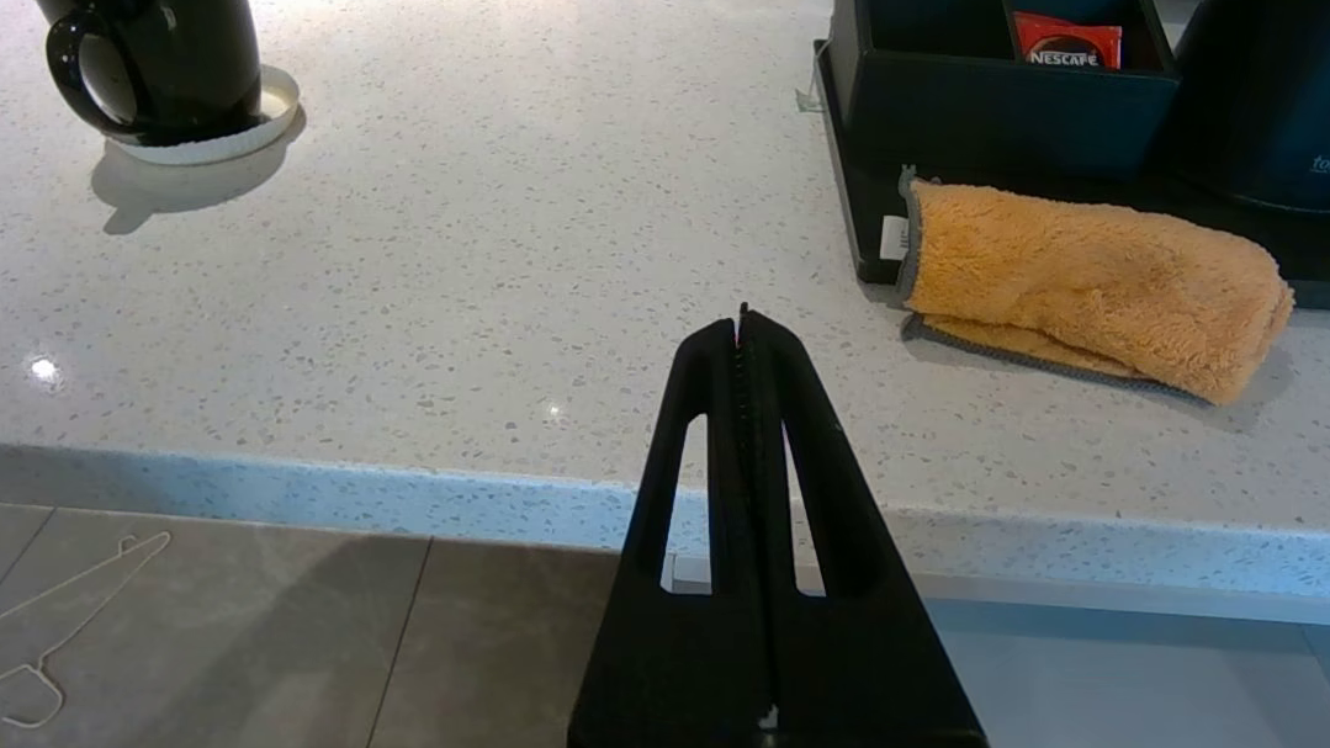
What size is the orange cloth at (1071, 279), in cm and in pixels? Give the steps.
Physical size: about 15.1 cm
Opposite edges: (918, 242), (1281, 331)
Size in pixels = sqrt((1281 - 918)^2 + (331 - 242)^2) = 374 px
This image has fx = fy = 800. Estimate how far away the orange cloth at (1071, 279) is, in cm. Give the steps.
Depth = focal length * physical size / size in pixels = 800 * 15.1 / 374 = 32.3 cm
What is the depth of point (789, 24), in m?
0.543
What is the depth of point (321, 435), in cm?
28.2
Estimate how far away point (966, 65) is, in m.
0.378
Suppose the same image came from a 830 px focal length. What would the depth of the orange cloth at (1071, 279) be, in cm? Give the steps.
Depth = focal length * physical size / size in pixels = 830 * 15.1 / 374 = 33.5 cm
